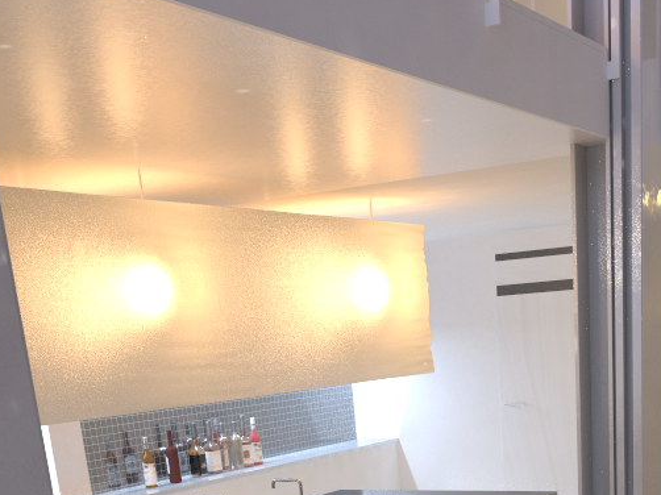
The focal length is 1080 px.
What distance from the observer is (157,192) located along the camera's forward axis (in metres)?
2.93

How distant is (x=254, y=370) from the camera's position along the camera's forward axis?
108 inches

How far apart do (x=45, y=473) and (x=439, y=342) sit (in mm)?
3958

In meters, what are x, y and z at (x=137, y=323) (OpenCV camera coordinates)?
(-0.40, 0.15, 2.43)

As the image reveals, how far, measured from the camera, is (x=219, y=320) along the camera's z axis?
104 inches

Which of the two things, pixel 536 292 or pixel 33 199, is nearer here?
pixel 33 199

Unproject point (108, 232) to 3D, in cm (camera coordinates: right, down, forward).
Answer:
(-44, -2, 241)

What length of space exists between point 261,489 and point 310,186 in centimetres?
157

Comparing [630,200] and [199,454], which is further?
[199,454]

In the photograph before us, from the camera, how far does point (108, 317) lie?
2.36 meters

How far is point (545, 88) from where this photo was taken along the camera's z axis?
7.42 feet

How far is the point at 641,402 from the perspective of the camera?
245 centimetres

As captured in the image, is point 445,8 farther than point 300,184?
No

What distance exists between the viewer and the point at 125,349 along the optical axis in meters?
2.39

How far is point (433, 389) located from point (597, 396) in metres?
2.37

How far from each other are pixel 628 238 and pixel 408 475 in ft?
8.81

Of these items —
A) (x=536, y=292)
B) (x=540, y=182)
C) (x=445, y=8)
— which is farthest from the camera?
(x=536, y=292)

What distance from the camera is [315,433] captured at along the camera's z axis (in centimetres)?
487

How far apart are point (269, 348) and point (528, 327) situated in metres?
2.14

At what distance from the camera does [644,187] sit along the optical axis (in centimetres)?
250

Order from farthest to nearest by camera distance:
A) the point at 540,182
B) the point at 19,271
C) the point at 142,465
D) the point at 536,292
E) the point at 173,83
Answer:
the point at 536,292, the point at 142,465, the point at 540,182, the point at 19,271, the point at 173,83

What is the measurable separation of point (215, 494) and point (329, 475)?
731 millimetres

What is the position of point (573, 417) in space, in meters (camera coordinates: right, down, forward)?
(1.00, 0.64, 4.56)
